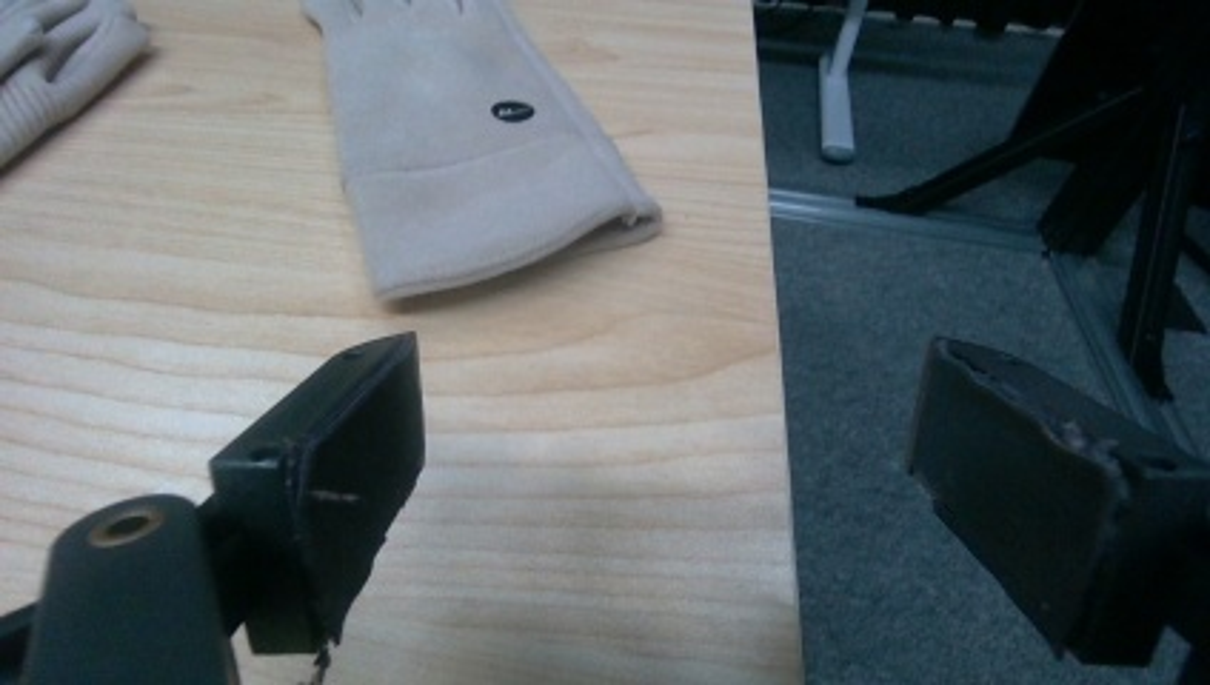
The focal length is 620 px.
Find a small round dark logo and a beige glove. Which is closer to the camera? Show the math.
Small round dark logo: pixel (509, 109), depth: about 21.2 cm
Beige glove: pixel (489, 178), depth: about 18.7 cm
Depths: 18.7 < 21.2
Closer: beige glove
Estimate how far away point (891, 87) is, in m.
1.60
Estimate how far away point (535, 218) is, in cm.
17.4
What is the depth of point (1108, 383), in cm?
95.7
